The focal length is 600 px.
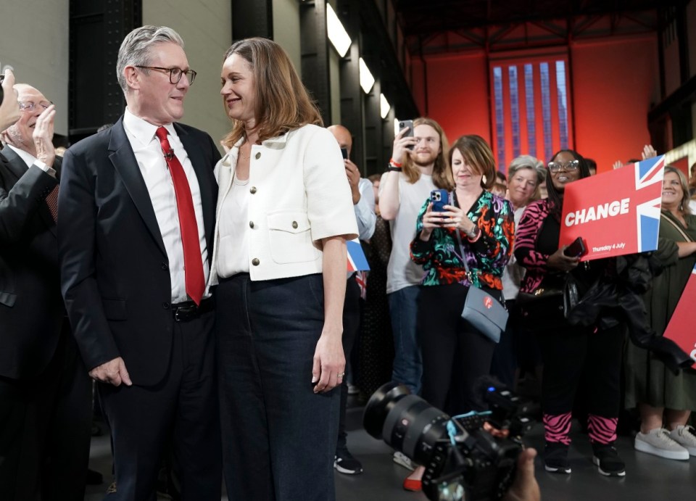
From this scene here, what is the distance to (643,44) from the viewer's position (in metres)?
15.7

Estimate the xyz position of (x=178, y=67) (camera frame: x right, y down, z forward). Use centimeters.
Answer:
(-48, -51, 168)

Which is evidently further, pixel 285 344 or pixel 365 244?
pixel 365 244

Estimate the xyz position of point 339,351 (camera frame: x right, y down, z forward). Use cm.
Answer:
(-2, 25, 148)

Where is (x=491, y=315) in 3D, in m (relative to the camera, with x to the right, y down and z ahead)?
(0.58, 0.26, 2.42)

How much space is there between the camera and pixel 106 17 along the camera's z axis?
140 inches

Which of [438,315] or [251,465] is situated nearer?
[251,465]

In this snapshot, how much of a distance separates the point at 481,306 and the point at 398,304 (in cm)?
70

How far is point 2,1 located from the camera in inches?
124

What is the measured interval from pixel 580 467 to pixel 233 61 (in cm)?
254

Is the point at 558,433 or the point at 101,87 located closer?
the point at 558,433

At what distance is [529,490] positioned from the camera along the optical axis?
109cm

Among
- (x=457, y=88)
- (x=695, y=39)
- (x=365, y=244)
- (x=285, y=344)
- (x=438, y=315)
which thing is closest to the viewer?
(x=285, y=344)

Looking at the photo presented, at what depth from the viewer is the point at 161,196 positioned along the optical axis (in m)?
1.62

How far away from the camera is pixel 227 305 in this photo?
156 cm

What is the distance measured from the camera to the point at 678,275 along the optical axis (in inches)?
129

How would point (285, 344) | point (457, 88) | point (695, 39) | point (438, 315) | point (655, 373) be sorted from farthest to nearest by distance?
1. point (457, 88)
2. point (695, 39)
3. point (655, 373)
4. point (438, 315)
5. point (285, 344)

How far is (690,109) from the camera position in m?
13.1

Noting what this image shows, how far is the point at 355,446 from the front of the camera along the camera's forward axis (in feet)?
11.0

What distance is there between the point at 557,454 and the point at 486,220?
3.98ft

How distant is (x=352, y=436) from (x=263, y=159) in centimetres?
243

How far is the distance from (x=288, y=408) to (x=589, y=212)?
1.87 meters

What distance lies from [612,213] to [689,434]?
55.6 inches
